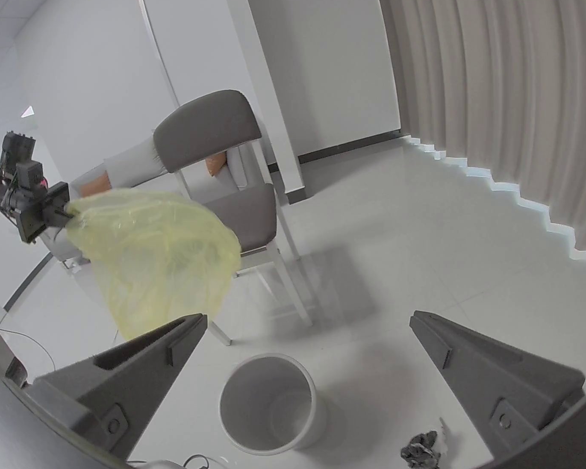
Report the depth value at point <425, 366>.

54.2 cm

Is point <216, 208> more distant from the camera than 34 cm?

yes

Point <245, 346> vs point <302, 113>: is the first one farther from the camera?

no

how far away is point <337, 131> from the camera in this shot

191.5 cm

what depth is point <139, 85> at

156.6 cm

